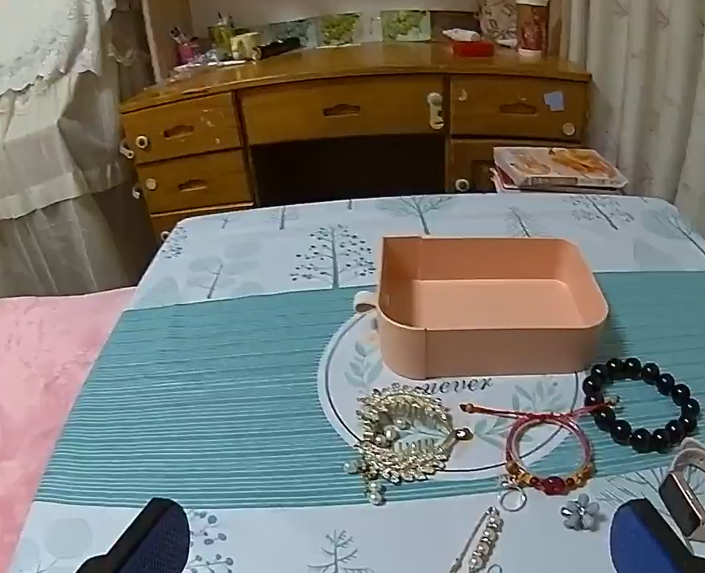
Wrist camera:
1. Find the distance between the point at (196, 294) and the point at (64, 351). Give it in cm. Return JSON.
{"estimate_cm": 32.3}
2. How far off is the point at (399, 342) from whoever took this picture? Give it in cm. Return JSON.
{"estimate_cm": 35.3}
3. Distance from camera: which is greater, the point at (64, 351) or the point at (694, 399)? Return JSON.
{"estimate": "point at (64, 351)"}
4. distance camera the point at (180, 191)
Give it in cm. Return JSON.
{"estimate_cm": 130.9}
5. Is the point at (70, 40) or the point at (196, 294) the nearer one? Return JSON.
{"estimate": "point at (196, 294)"}
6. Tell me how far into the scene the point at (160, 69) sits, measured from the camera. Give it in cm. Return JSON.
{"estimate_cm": 136.1}
